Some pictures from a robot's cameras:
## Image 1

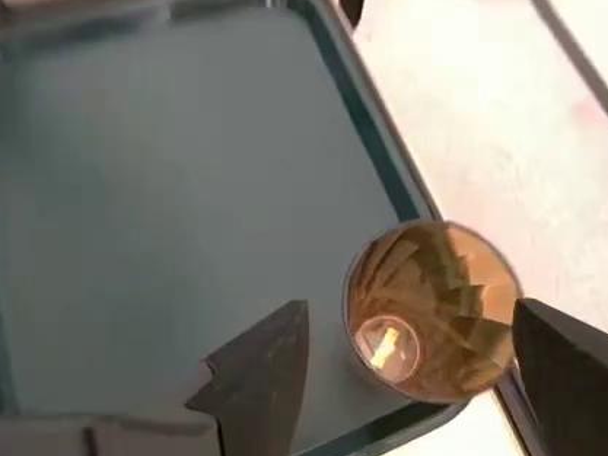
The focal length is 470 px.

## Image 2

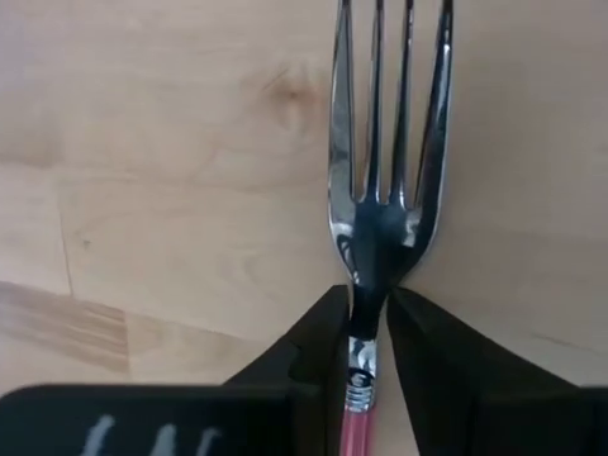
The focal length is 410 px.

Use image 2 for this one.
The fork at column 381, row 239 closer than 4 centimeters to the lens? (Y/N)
N
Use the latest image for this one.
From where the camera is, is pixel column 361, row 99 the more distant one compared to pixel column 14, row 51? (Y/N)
N
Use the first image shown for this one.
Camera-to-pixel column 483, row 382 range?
I'd estimate 21.6 centimeters.
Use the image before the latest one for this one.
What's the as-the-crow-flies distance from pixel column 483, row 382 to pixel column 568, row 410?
It's about 15.1 centimeters.
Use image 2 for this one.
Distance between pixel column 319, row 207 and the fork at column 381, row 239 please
My estimate is 1.8 centimeters.
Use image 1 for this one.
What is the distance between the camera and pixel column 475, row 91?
Looks like 153.0 centimeters.
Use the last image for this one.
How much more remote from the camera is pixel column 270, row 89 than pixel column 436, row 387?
Pixel column 270, row 89 is farther by 2.8 centimeters.
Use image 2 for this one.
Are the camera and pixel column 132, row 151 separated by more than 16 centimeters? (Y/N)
N
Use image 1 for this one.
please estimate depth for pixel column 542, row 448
Estimated at 32.4 centimeters.
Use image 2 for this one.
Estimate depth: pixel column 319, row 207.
Somewhere near 10.3 centimeters.
